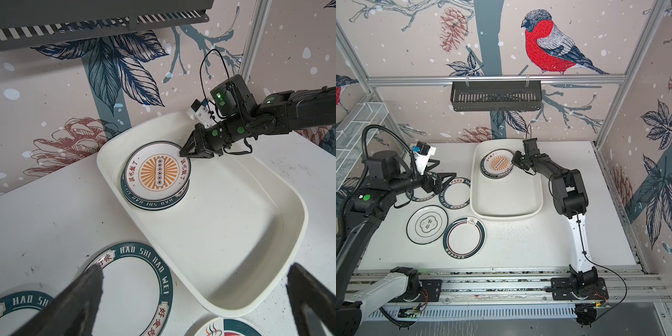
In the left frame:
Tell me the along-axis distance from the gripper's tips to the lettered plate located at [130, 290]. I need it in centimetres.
16.2 centimetres
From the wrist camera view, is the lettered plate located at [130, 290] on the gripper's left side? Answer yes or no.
yes
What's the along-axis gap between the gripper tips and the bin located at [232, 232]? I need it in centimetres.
27.6 centimetres
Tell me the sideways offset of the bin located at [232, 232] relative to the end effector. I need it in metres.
0.096 metres right
